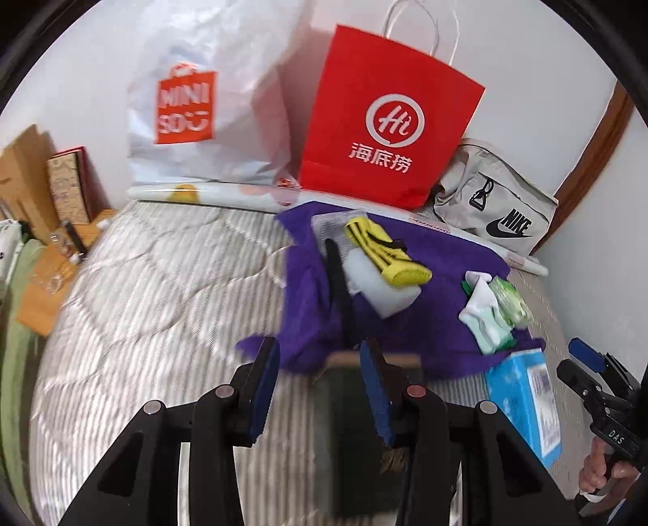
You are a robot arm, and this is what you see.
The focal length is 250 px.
- the depth at the surface at [237, 190]? (in centimetres) Number only.
= 30.2
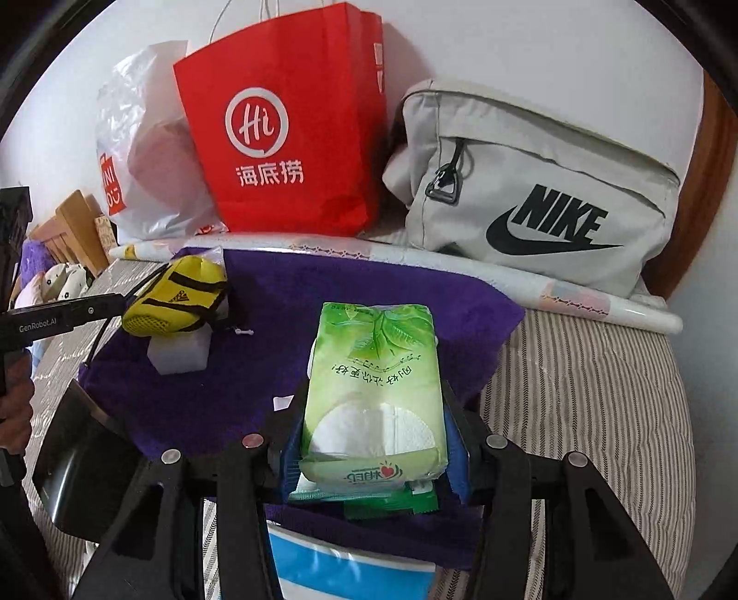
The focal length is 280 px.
- the depth at the surface at [348, 129]? (in centimetres) Number only.
= 23.1
